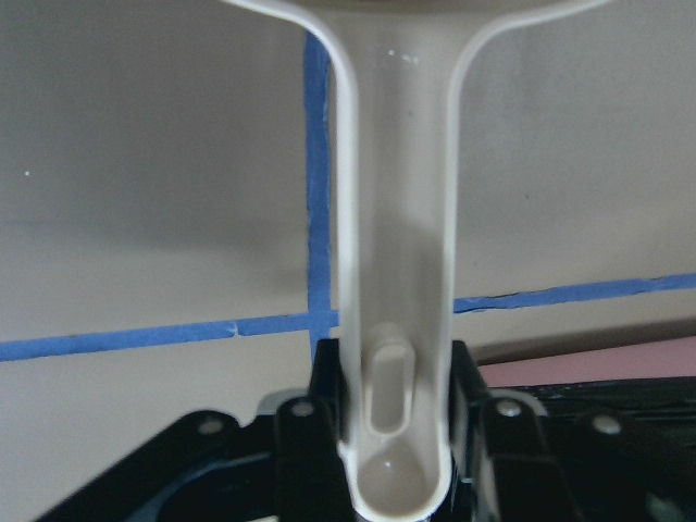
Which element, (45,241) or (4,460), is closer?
(45,241)

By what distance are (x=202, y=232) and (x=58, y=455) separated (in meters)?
0.13

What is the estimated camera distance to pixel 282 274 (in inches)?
8.80

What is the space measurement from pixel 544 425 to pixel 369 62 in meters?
0.10

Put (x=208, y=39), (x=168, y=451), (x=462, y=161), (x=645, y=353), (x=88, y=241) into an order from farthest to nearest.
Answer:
(x=645, y=353) > (x=462, y=161) > (x=88, y=241) > (x=208, y=39) > (x=168, y=451)

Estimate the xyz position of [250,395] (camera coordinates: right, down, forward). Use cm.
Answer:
(-5.2, 6.6, 24.7)

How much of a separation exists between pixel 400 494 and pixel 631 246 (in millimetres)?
183

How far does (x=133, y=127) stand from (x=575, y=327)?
235 mm

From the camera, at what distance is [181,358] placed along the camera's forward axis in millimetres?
230

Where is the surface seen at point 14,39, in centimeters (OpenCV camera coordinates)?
(-11.2, -7.2, 16.6)

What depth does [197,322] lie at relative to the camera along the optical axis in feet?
0.73

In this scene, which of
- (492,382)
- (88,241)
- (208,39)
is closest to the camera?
(208,39)

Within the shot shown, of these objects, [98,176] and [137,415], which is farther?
[137,415]

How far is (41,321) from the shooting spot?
20.8 centimetres

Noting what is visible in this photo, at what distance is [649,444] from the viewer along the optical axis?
0.316 feet

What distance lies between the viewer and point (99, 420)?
0.768 ft

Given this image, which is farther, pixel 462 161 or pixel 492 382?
pixel 492 382

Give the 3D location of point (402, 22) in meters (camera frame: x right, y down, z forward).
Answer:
(0.012, -0.062, 0.133)

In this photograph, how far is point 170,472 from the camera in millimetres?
88

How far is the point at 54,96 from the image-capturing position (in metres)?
0.18

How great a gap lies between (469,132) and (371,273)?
0.323ft

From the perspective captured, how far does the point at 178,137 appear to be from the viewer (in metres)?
0.19

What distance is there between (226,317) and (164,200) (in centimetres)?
5.8
